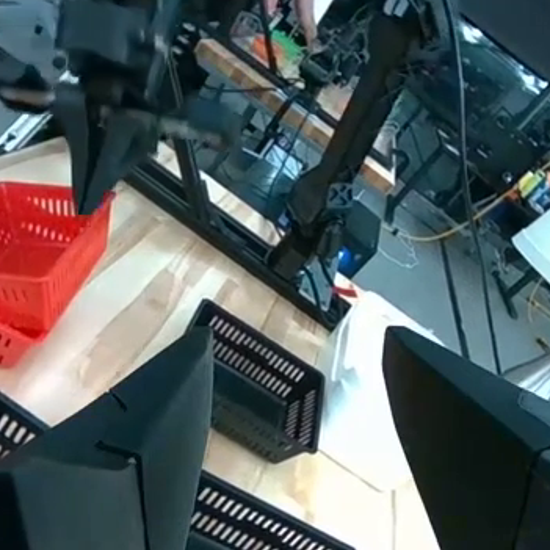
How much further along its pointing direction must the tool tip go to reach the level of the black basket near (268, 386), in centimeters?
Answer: 37.0 cm
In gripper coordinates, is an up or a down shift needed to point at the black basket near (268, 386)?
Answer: down
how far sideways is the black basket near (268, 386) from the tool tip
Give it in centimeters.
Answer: 0.5 cm left
